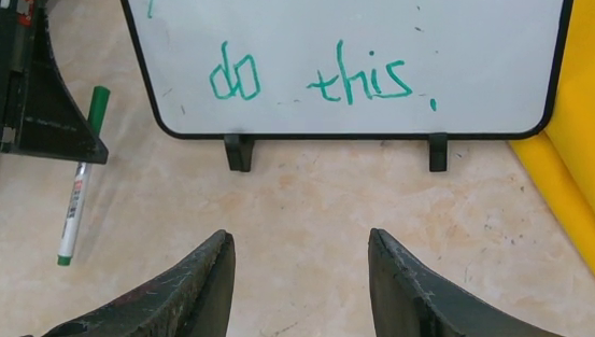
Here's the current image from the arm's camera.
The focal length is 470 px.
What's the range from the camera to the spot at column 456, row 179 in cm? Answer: 35.8
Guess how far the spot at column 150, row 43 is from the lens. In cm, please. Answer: 35.0
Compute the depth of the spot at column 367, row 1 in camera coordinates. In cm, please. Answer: 30.1
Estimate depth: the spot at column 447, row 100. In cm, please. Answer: 32.4
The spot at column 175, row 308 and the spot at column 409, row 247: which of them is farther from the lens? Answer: spot at column 409, row 247
